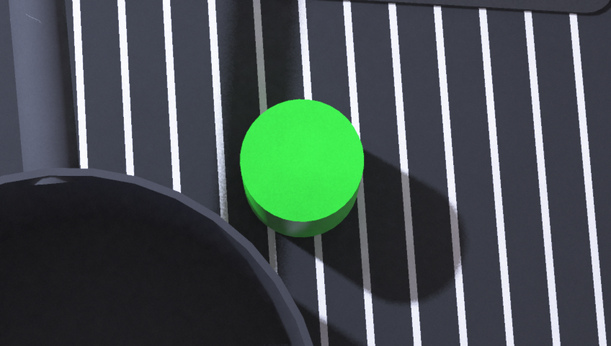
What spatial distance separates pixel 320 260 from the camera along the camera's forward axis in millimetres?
817

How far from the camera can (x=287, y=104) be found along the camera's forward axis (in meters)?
0.769

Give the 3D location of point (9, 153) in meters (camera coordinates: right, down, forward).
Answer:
(-0.134, -0.009, 0.823)

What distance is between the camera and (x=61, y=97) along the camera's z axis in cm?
70.8

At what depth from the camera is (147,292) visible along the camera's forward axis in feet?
2.659

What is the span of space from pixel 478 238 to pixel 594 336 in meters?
0.067

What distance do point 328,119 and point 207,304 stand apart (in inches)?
4.16

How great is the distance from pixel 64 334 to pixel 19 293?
0.089 ft

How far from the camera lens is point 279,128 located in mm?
768

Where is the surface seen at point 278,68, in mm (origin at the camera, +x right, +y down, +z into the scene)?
(-12, -47, 830)

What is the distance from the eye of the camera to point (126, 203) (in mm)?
763

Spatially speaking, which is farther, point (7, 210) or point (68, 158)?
point (7, 210)

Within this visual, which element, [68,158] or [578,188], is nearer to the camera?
[68,158]

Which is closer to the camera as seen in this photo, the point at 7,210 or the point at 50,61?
the point at 50,61

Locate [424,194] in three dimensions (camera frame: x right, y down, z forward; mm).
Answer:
(54, 10, 822)

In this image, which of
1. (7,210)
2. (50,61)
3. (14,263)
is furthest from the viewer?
(14,263)

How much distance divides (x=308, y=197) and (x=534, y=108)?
128 mm

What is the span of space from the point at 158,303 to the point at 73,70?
11.4cm

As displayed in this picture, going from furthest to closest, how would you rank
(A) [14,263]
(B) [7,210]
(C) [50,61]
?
(A) [14,263] > (B) [7,210] > (C) [50,61]

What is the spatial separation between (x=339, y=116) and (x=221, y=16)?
3.78 inches

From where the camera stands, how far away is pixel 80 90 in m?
0.828

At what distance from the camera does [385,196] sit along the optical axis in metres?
0.822

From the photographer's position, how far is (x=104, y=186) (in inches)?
28.59
